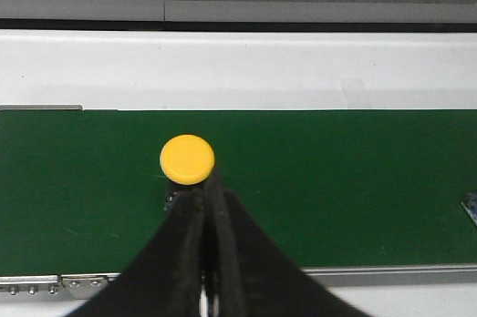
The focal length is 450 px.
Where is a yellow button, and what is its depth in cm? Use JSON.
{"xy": [186, 158], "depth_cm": 31.2}
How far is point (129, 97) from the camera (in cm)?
50.4
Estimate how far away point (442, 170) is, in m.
0.40
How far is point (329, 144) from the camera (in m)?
0.41
